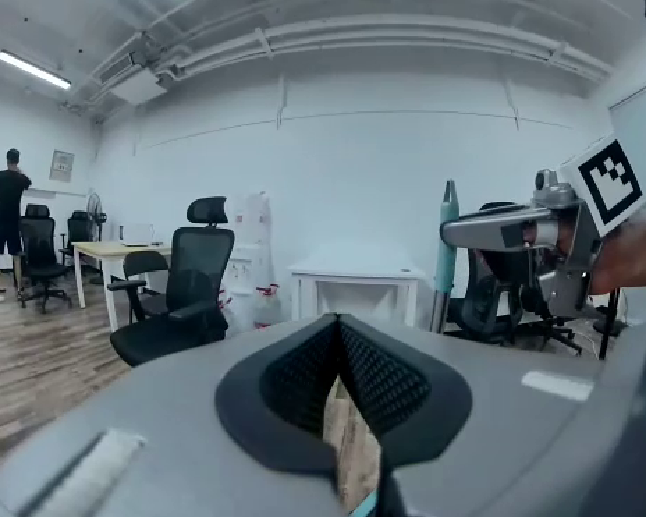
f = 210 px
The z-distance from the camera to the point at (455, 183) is 1.57 metres.
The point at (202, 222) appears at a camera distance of 1.28 metres.
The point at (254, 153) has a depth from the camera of 1.91 metres.
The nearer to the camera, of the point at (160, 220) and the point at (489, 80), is the point at (489, 80).
